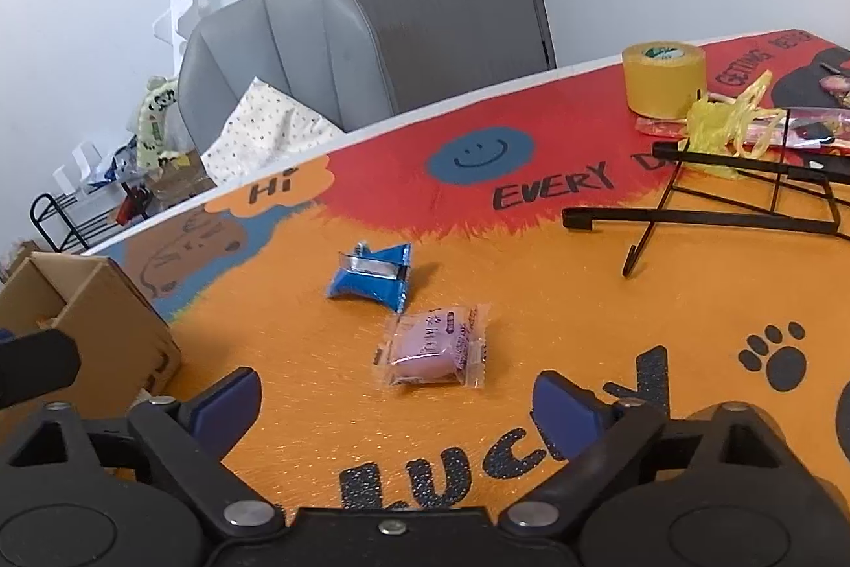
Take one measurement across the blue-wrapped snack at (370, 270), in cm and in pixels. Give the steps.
Physical size ≈ 4.7 cm
Endpoints: (339, 263), (408, 279)
Size in the image = sqrt((408 - 339)^2 + (279 - 263)^2) = 71 px
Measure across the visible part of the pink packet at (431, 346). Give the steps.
Physical size ≈ 4.0 cm
Endpoints: (429, 383), (433, 310)
Size in the image = sqrt((433 - 429)^2 + (383 - 310)^2) = 73 px
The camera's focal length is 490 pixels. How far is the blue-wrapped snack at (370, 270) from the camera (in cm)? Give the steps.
Distance = focal length * physical size / size in the image = 490 * 4.7 / 71 = 32.4 cm
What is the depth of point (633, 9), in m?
1.043
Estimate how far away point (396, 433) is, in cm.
24.2
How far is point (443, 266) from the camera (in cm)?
32.6
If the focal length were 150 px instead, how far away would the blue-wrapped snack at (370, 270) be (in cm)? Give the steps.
Distance = focal length * physical size / size in the image = 150 * 4.7 / 71 = 9.9 cm
